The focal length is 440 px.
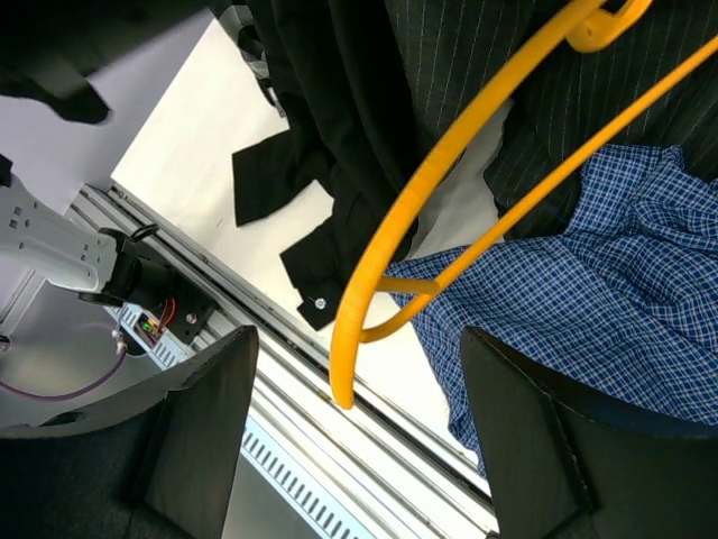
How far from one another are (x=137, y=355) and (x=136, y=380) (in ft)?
0.113

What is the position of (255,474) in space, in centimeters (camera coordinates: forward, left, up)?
(49.9, 12.4, -22.9)

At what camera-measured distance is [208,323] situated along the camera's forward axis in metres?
0.586

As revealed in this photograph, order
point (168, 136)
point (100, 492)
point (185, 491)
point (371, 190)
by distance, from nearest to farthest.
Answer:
point (100, 492) → point (185, 491) → point (371, 190) → point (168, 136)

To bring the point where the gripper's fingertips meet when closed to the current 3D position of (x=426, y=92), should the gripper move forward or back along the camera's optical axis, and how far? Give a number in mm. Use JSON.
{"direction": "forward", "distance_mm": 166}

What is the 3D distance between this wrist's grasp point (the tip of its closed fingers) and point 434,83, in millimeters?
225

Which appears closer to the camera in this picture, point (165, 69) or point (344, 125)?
point (344, 125)

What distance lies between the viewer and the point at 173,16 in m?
0.081

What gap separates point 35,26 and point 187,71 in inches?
30.98

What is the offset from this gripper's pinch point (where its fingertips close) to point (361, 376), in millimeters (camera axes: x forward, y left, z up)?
(335, 0, -93)

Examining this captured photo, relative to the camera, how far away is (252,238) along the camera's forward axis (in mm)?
596

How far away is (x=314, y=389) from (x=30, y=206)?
321 mm

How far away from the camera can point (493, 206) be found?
47.0 cm

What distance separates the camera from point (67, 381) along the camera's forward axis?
0.660 metres

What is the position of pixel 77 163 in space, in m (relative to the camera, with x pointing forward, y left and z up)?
(0.753, 0.494, 0.192)

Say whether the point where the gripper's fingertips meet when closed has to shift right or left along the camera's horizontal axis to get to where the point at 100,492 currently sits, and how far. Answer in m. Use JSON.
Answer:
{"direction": "left", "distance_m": 0.035}

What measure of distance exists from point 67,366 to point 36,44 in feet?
2.436

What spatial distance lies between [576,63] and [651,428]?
396 mm

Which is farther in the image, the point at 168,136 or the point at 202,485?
the point at 168,136

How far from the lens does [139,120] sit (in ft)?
2.587

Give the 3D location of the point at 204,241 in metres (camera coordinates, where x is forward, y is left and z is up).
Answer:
(0.630, 0.228, 0.046)

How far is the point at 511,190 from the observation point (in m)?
0.439

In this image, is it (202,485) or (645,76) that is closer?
(202,485)

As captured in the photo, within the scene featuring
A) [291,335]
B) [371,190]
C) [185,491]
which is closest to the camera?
[185,491]

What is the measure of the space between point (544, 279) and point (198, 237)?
1.598ft

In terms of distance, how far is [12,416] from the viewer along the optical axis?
0.688 meters

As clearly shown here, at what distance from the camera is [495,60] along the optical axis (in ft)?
0.952
